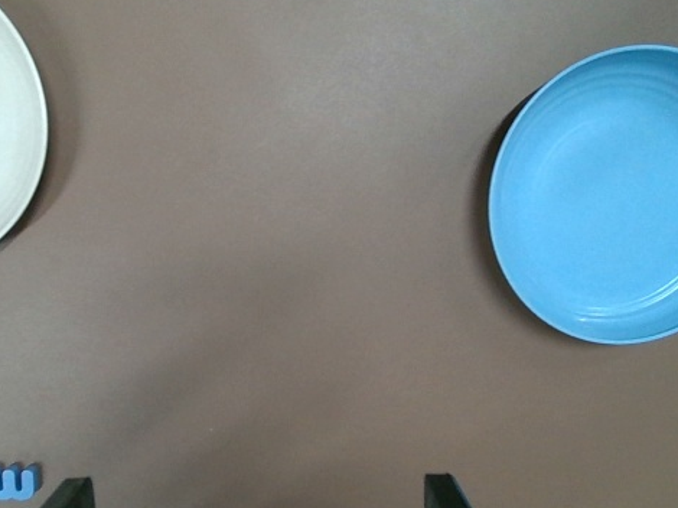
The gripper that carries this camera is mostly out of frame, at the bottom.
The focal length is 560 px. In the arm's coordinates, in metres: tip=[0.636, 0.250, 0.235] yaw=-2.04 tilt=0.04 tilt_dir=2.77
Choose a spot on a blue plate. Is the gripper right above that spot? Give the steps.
Blue plate: pixel (622, 185)
Going straight down, the gripper lands at: (277, 312)
Offset right in the picture ≈ 0.242 m
Offset up in the picture ≈ 0.087 m
Picture right, in the arm's axes = (cos(yaw), sin(yaw)) = (cos(-2.04), sin(-2.04)) = (-0.452, -0.892)
Picture up, in the arm's axes = (-sin(yaw), cos(yaw)) = (0.892, -0.452)
Move = offset right * picture right + offset up * picture up = 0.242 * (-0.452, -0.892) + 0.087 * (0.892, -0.452) = (-0.032, -0.255) m
New position = tip + move = (0.636, 0.250) + (-0.032, -0.255) = (0.604, -0.005) m
Length of the move = sqrt((-0.032)^2 + (-0.255)^2) = 0.257 m
Lined up (within 0.02 m)? 0.257 >= 0.02, so no
